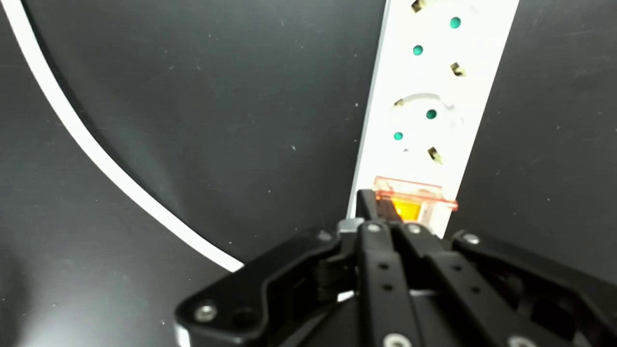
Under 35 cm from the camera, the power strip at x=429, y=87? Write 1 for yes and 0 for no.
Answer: 1
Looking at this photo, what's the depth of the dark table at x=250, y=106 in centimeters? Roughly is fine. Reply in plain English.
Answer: The depth is 21 cm.
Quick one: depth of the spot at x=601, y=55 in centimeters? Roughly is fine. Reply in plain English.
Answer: Approximately 18 cm.
